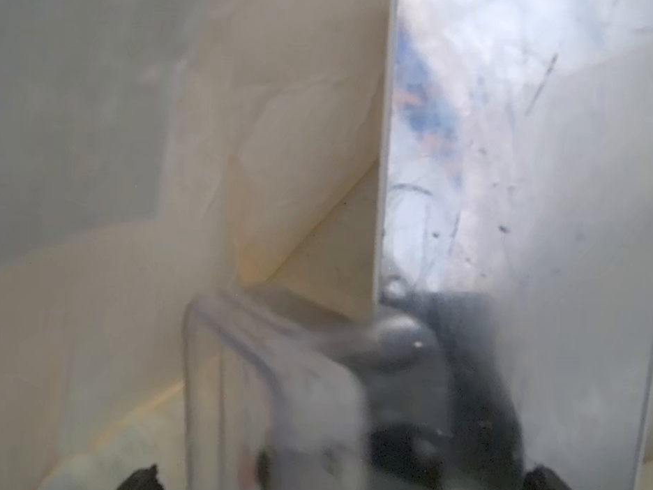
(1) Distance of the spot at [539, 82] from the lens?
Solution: ~7.9cm.
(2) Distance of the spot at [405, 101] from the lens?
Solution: ~8.1cm.
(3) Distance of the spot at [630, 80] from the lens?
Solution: ~7.8cm.
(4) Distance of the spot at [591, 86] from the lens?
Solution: ~7.9cm.
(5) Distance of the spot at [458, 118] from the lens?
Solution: ~8.1cm.
